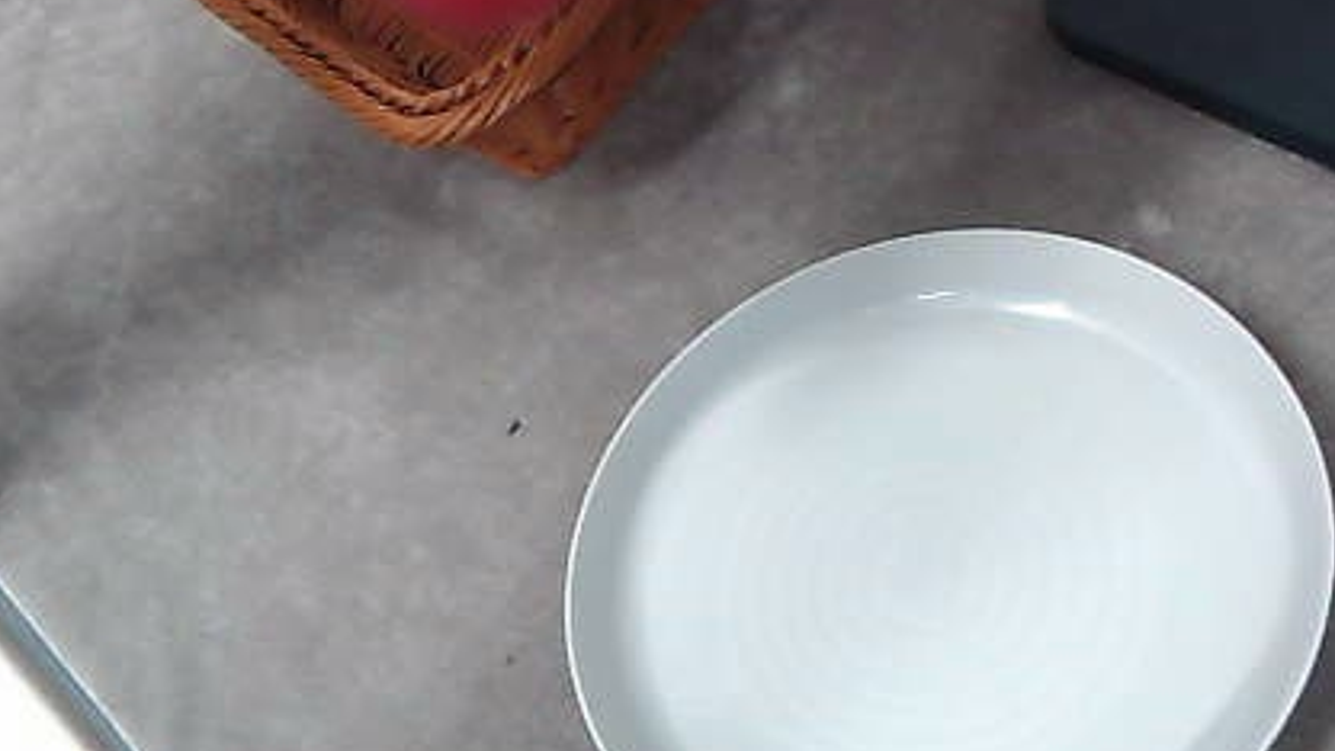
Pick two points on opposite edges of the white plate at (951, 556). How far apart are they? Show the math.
Actual size ≈ 18.6 cm
Edge pixels: (585, 716), (1313, 437)
Apparent size = √((1313 − 585)² + (716 − 437)²) = 780 px
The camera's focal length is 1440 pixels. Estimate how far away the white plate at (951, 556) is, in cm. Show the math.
Distance = focal length × actual size ÷ apparent size = 1440 × 18.6 ÷ 780 = 34.3 cm
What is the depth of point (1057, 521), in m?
0.360
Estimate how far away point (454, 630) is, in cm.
42.2
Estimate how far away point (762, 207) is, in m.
0.440
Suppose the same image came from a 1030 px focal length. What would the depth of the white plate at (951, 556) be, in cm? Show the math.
Distance = focal length × actual size ÷ apparent size = 1030 × 18.6 ÷ 780 = 24.6 cm
